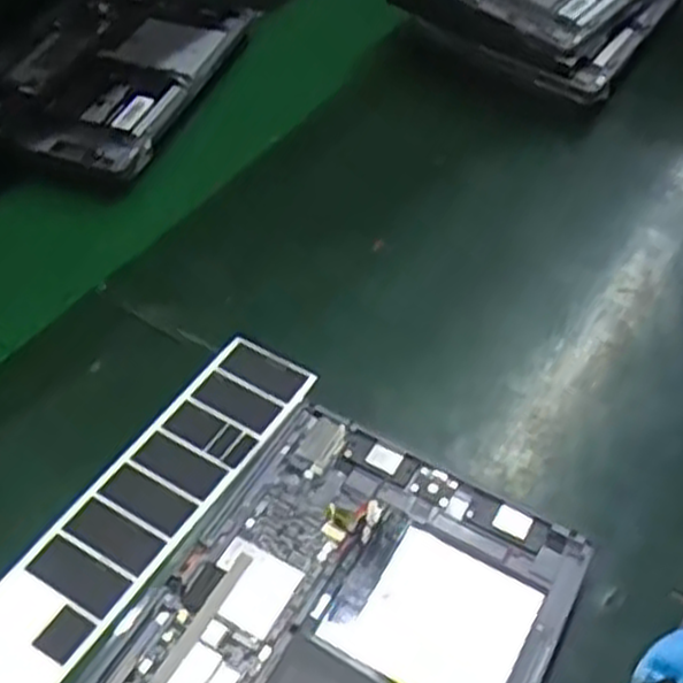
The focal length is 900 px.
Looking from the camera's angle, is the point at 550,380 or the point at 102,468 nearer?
the point at 102,468

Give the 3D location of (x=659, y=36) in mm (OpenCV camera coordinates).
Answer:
(289, -277, 852)

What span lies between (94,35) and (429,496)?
51.3 centimetres

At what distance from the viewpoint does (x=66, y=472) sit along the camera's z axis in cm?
47.0

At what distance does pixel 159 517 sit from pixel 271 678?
0.367 ft

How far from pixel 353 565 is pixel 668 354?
0.274 m

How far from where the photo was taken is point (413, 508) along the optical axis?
452 millimetres

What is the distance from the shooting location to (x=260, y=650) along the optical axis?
0.391 metres

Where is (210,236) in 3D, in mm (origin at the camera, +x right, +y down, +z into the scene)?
(-96, -77, 669)

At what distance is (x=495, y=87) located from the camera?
2.372 ft

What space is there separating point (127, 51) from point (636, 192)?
1.357 ft

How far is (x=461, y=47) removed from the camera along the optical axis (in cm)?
72.8

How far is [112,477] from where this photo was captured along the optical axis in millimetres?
472

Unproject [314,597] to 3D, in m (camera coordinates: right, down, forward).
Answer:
(-0.012, 0.118, 0.412)

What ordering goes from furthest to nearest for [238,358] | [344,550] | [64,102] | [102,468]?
[64,102], [238,358], [102,468], [344,550]

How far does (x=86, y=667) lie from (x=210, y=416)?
162mm

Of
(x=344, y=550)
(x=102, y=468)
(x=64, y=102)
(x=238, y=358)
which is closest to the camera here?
(x=344, y=550)

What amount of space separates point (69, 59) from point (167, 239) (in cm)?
17.4

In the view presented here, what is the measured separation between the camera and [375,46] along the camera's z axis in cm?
73.6

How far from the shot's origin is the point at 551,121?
27.97 inches

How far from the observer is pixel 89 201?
2.001 feet

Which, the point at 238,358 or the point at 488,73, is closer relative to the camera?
the point at 238,358
